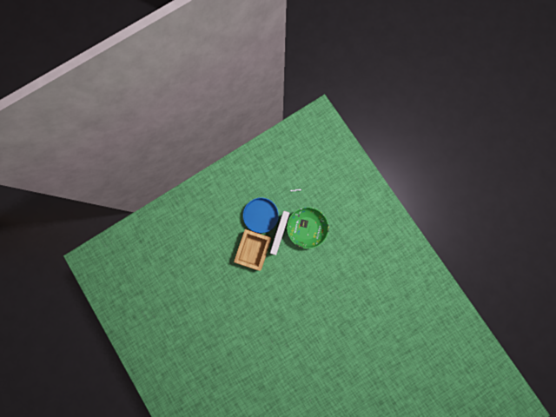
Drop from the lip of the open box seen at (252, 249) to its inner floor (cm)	4.1
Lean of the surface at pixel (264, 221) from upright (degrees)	90
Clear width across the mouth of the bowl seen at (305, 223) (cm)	10.8
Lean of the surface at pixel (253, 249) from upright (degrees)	90
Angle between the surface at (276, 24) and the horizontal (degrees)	90
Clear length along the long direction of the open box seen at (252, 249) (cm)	7.4
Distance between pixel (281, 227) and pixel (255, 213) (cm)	11.4
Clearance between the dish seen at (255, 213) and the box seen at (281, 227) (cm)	0.9
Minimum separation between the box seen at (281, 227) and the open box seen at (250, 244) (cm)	1.1
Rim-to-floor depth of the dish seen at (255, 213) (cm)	2.1
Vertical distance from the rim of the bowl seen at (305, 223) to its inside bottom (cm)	3.9
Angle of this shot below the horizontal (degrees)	83
